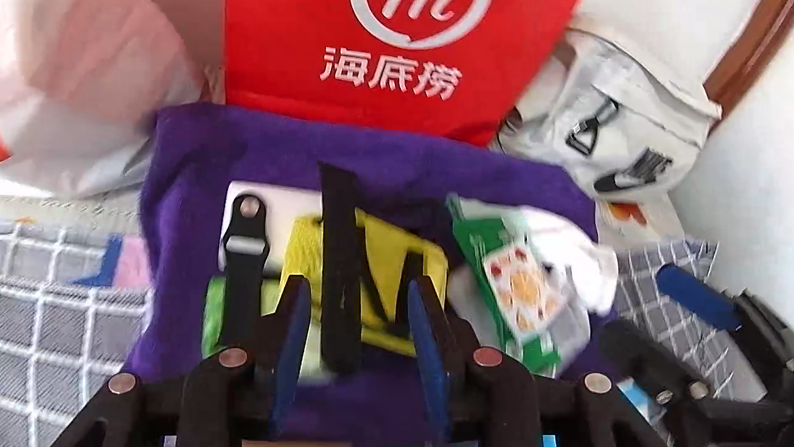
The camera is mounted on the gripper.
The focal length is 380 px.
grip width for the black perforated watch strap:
19 millimetres
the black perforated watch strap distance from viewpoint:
190 millimetres
